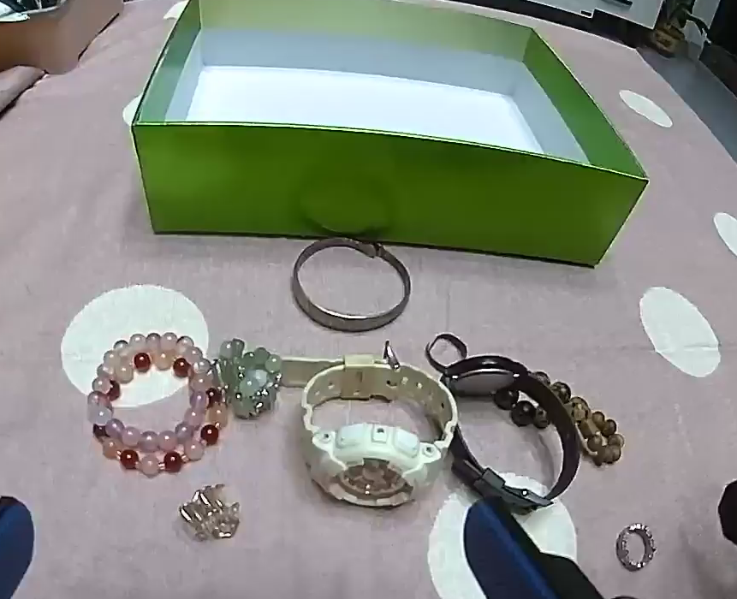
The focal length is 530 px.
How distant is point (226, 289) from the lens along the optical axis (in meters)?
0.257

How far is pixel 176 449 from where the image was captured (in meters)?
0.200

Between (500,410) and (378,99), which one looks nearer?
(500,410)

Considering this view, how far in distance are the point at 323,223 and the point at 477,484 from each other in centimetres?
15.4

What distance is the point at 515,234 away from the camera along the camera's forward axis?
11.61 inches

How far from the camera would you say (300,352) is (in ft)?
0.795

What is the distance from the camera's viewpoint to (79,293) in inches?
9.46

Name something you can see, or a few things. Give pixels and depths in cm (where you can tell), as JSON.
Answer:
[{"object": "white watch", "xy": [374, 429], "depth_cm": 18.1}, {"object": "metal bangle", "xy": [350, 283]}, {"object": "pink bead bracelet", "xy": [157, 403]}, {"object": "small ring", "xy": [637, 546]}, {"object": "open green box", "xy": [383, 193], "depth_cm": 26.6}, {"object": "black watch", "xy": [507, 429], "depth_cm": 23.8}]

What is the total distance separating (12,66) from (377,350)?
0.405 meters

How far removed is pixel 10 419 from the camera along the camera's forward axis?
191 mm

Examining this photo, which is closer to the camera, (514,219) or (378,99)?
(514,219)

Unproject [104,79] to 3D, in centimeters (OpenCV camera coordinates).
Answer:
(-20.9, -19.2, 37.4)

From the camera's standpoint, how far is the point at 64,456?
0.187 m

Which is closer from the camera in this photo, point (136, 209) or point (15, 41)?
point (136, 209)

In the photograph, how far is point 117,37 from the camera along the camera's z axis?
426 millimetres

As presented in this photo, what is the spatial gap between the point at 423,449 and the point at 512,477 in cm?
6.4

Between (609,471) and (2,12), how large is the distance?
531 millimetres

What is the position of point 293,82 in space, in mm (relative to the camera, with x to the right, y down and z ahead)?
(-52, -173, 391)
